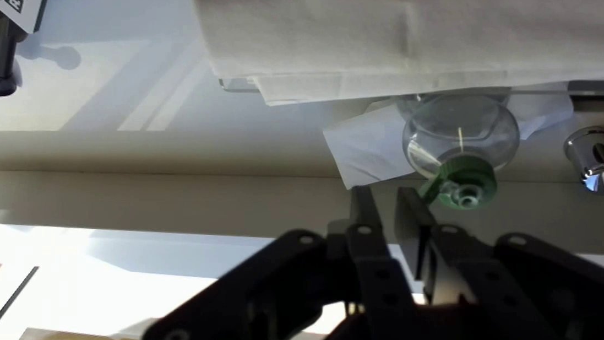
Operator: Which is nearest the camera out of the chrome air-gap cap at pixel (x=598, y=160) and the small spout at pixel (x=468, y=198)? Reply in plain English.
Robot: I'd say the small spout.
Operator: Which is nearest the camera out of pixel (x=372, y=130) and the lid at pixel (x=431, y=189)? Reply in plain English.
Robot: I'd say the lid at pixel (x=431, y=189).
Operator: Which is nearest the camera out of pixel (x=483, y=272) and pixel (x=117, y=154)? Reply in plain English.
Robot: I'd say pixel (x=483, y=272).
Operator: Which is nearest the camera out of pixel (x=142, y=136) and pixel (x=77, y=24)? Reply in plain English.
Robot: I'd say pixel (x=77, y=24).
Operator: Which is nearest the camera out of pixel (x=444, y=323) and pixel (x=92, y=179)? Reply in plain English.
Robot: I'd say pixel (x=444, y=323).
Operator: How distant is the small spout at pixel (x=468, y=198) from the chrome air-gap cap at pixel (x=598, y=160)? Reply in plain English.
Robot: Around 27.4 centimeters.
